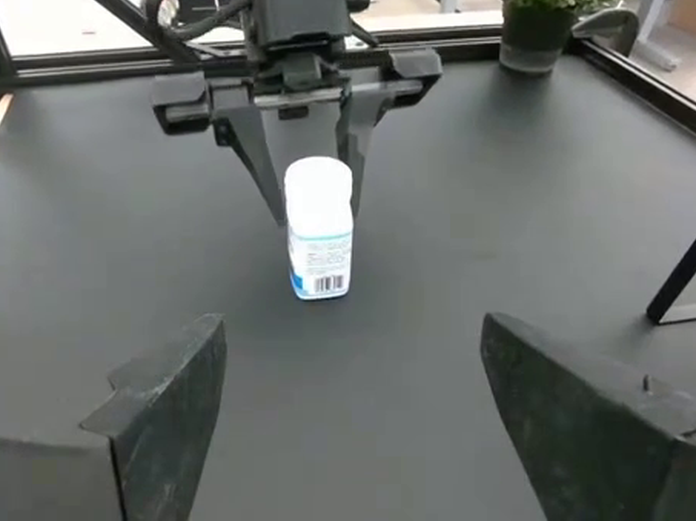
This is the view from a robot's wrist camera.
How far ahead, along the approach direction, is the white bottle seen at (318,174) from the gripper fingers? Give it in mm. 190 mm.
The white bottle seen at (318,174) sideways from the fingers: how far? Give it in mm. Left by 3 mm.
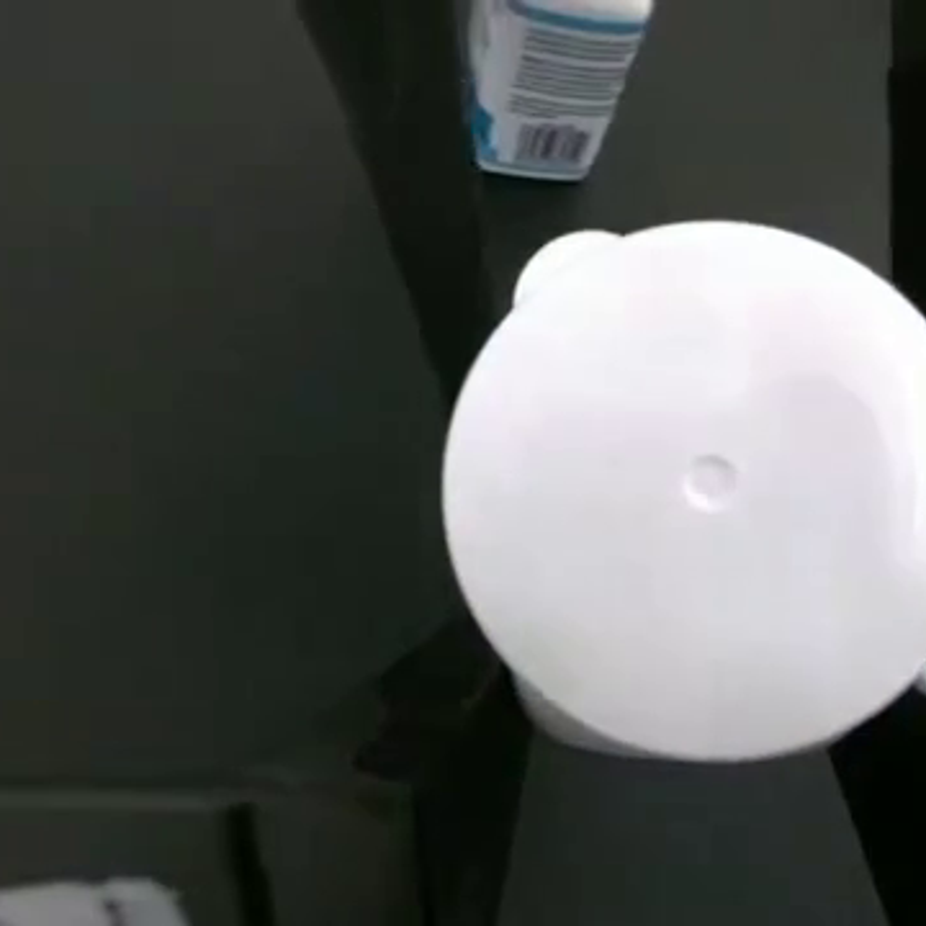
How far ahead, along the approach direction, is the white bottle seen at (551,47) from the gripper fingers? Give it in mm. 125 mm.
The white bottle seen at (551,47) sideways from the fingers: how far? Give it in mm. Left by 20 mm.
